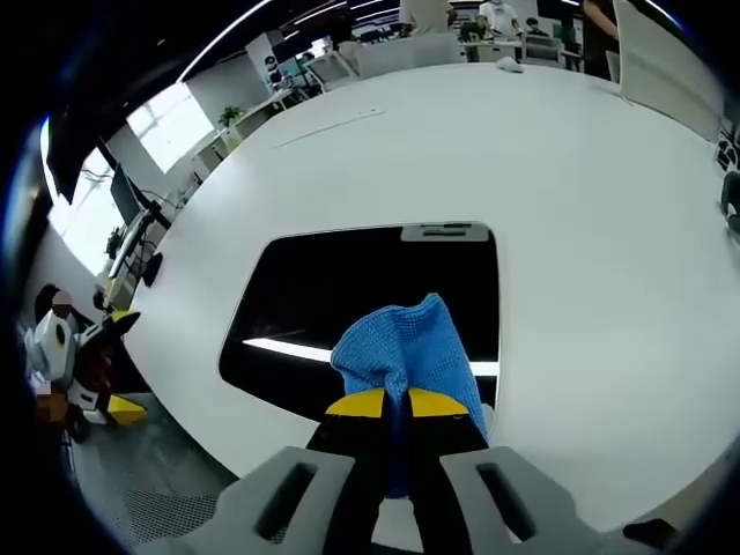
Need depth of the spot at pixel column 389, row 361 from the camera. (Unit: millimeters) 110 mm
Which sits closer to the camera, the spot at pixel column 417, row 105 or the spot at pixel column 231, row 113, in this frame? the spot at pixel column 417, row 105
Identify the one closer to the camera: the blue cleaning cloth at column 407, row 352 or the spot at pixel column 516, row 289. the blue cleaning cloth at column 407, row 352
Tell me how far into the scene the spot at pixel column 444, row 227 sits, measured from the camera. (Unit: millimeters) 187 mm
